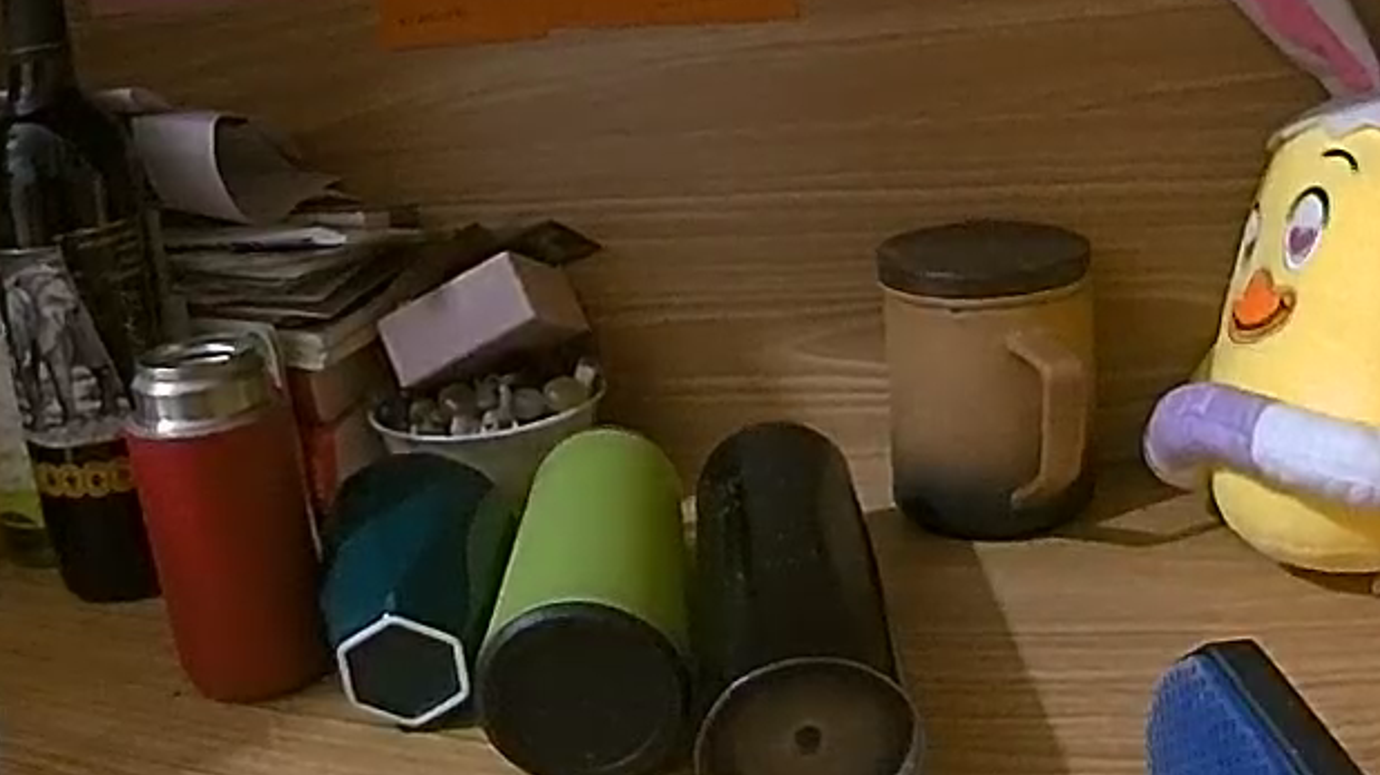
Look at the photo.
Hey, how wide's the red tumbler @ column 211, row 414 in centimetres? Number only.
6
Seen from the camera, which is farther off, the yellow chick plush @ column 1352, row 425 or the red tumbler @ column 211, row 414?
red tumbler
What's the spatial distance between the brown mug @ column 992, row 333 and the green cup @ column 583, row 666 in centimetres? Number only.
22
